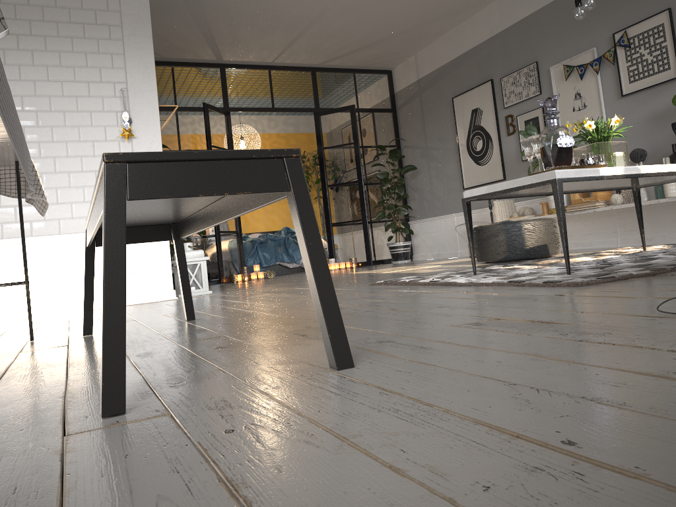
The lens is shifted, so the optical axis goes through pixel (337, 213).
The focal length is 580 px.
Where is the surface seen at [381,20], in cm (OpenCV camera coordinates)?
(53, -236, 713)

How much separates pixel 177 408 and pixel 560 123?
5.93m

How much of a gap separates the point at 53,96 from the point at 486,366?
4434 mm

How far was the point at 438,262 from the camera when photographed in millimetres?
6830

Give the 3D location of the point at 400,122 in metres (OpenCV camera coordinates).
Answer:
(0.97, -1.41, 9.06)

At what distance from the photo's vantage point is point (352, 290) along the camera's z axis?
3545 mm

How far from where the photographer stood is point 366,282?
4212mm

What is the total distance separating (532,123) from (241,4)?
11.3ft

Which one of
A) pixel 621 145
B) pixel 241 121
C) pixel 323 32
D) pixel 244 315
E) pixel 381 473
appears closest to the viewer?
pixel 381 473

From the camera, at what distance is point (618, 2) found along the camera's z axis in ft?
17.9

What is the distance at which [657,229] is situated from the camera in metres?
5.24

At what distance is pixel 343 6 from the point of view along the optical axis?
21.7 feet

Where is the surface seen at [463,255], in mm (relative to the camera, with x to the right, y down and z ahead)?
(1676, 566, 7826)

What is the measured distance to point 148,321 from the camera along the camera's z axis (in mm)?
2861

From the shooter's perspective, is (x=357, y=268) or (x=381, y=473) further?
(x=357, y=268)

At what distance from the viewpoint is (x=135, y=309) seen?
3980 mm

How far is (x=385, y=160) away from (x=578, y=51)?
142 inches

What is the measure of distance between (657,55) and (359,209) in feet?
14.0

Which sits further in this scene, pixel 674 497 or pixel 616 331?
pixel 616 331

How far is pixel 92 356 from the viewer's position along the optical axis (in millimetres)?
1765

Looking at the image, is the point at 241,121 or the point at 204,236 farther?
the point at 241,121

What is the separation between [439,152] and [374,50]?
1.69 metres

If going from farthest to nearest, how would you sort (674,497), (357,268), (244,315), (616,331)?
(357,268) > (244,315) > (616,331) > (674,497)
